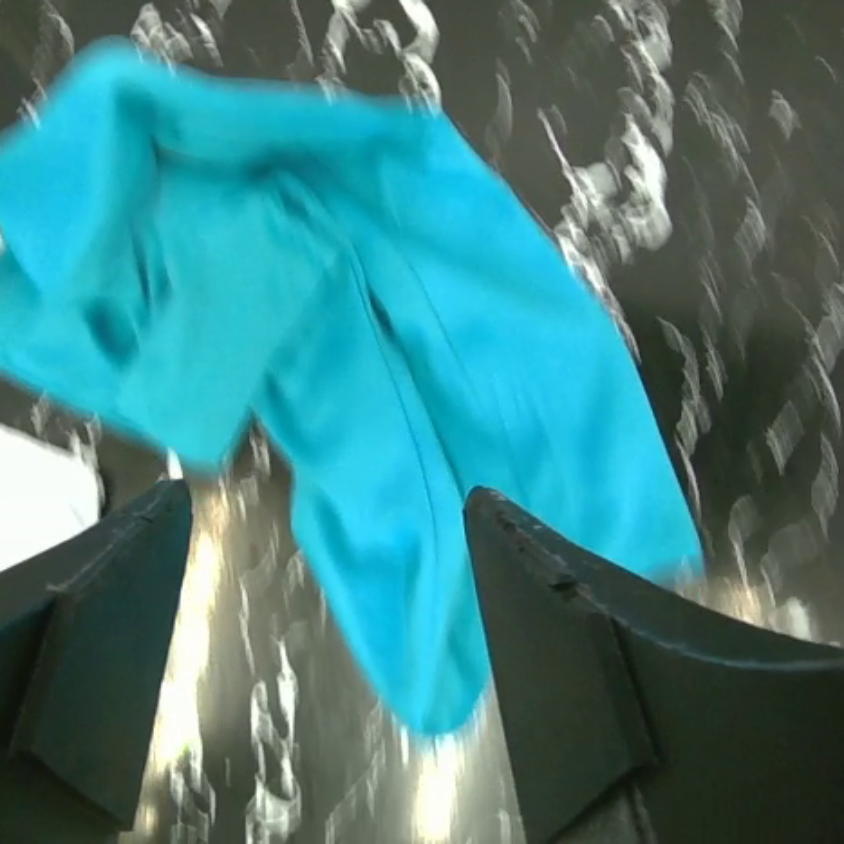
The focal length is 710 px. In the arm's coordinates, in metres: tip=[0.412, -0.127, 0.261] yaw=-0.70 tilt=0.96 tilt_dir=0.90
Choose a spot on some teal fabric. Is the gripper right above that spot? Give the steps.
Teal fabric: pixel (300, 261)
Going straight down, the gripper lands at: (349, 495)
Gap right in the image ~ -0.026 m
Gap up in the image ~ 0.121 m
Image right, in the arm's axes = (cos(yaw), sin(yaw)) = (cos(-0.70), sin(-0.70)) = (0.765, -0.644)
Image up, in the arm's axes = (-sin(yaw), cos(yaw)) = (0.644, 0.765)
Move = gap right * image right + gap up * image up = -0.026 * (0.765, -0.644) + 0.121 * (0.644, 0.765) = (0.058, 0.109) m
New position = tip + move = (0.412, -0.127) + (0.058, 0.109) = (0.470, -0.018) m
Distance to move = sqrt(0.058**2 + 0.109**2) = 0.123 m
Lined up (within 0.02 m)? 0.123 >= 0.02, so no
